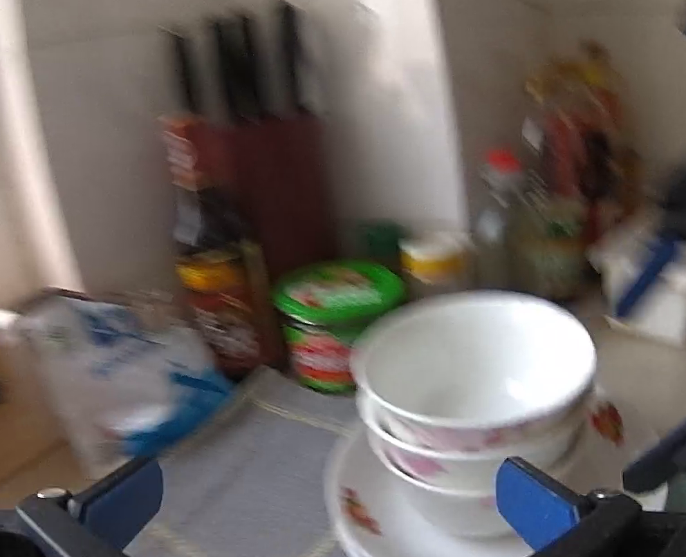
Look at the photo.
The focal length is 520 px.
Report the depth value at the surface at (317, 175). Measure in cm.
51.0 cm
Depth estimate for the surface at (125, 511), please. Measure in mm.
111 mm
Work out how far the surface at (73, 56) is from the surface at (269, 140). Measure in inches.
8.4 in
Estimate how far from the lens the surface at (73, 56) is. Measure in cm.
41.1 cm
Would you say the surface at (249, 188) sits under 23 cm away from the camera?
nope
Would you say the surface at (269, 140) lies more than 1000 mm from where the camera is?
nope
